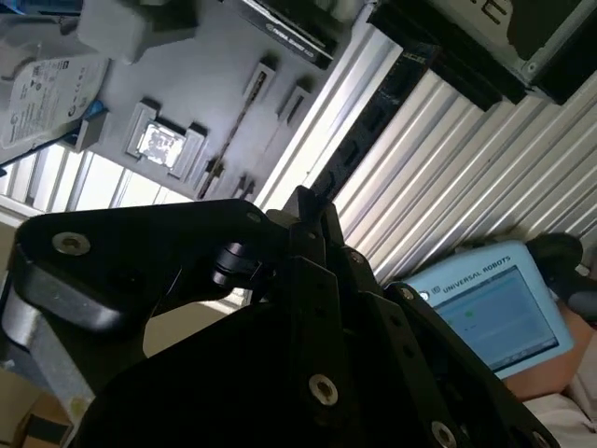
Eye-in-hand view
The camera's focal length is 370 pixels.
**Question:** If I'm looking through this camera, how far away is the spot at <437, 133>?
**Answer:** 360 mm

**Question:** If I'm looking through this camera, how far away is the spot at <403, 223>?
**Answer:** 410 mm

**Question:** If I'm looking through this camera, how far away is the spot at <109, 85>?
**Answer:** 324 mm

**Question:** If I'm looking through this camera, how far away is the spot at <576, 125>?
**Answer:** 360 mm

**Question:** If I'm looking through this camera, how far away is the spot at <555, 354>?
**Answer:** 475 mm

